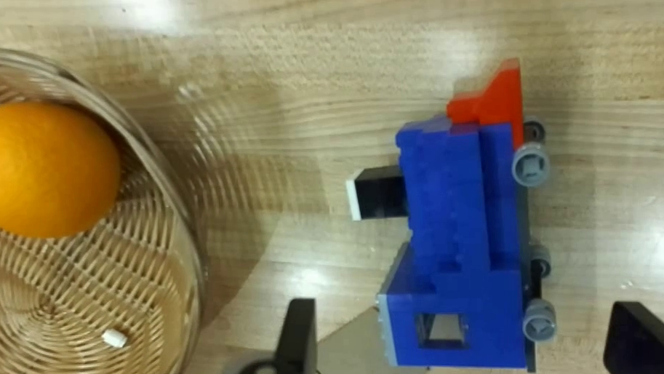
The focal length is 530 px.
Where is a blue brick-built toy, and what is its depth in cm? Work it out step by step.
Position in the image: (466, 311)
Edges: (445, 116), (458, 366)
Size in pixels = sqrt((458 - 445)^2 + (366 - 116)^2) = 250 px
Real size: about 9.1 cm
Depth = focal length * real size / size in pixels = 530 * 9.1 / 250 = 19.3 cm
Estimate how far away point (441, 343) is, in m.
0.20
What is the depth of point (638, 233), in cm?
21.8
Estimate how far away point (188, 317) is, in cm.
21.3
